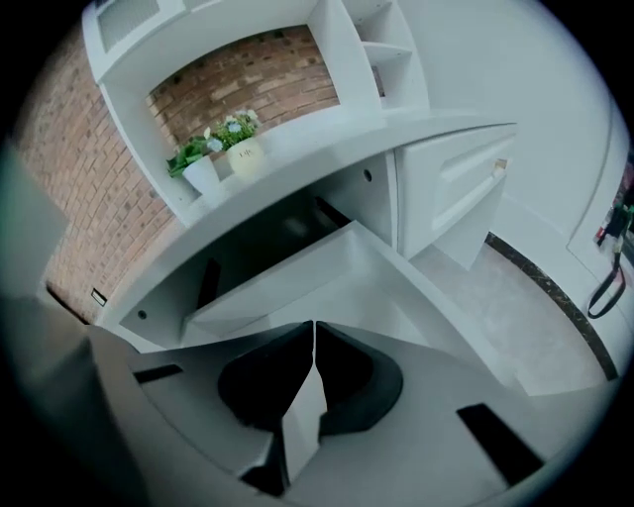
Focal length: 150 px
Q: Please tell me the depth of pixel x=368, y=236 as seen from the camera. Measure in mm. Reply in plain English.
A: Pixel x=368, y=236 sits 192 mm from the camera.
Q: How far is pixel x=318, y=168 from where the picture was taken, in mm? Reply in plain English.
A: The depth of pixel x=318, y=168 is 88 mm.
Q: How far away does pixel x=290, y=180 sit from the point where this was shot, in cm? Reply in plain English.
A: From where the picture was taken, pixel x=290, y=180 is about 8.6 cm away.
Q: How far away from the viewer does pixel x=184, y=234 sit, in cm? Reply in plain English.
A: The depth of pixel x=184, y=234 is 7.9 cm.
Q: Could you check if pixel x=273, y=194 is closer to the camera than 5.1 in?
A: yes
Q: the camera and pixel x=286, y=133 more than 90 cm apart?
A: no
